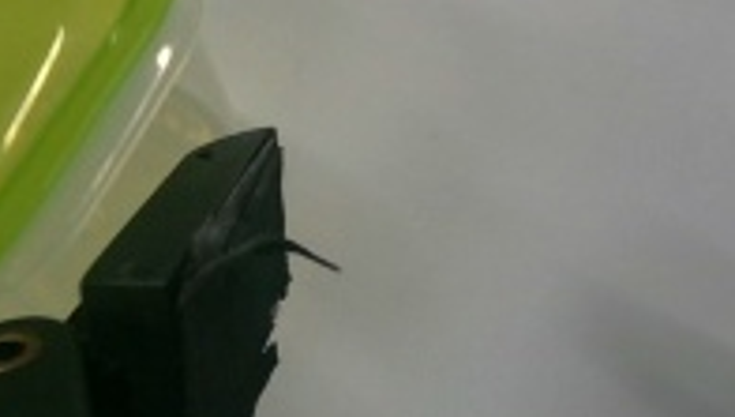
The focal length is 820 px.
depth from camera for point (155, 137)
[a] 106 mm [b] 199 mm
Answer: [b]
Say whether point (331, 178) is located less than 100 mm from the camera that shot this.
[a] Yes [b] No
Answer: [b]
please estimate depth for point (680, 197)
[a] 151 mm [b] 71 mm [c] 34 mm
Answer: [a]
How far does point (148, 400) lie from the point of view of this shot?
[a] 24 mm [b] 73 mm [c] 50 mm [d] 35 mm
Answer: [b]
